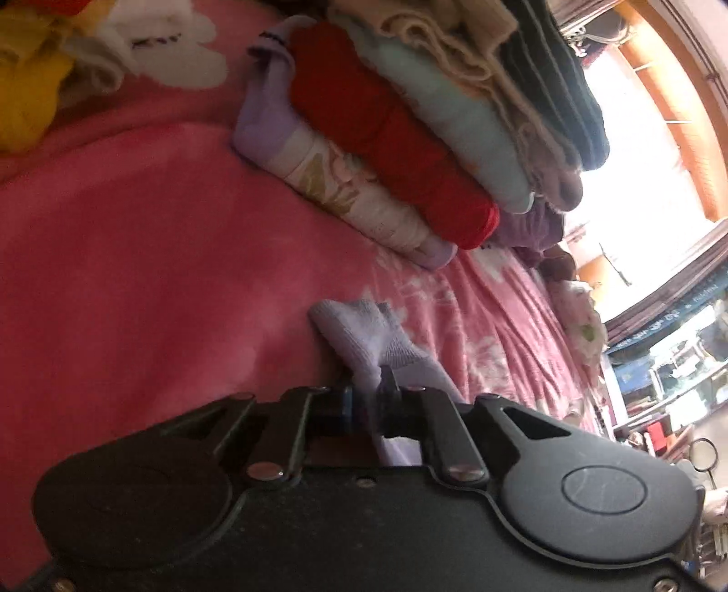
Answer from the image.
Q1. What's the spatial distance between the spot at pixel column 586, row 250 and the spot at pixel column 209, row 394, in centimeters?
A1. 386.2 centimeters.

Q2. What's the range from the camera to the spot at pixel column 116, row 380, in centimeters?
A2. 7.6 centimeters.

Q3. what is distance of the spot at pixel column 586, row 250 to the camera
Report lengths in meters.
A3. 3.070 meters.

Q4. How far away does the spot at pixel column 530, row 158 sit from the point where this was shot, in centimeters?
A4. 20.2 centimeters.

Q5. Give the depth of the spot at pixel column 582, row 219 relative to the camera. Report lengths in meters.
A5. 2.951 meters.

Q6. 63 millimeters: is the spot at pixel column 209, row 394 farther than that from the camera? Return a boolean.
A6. True

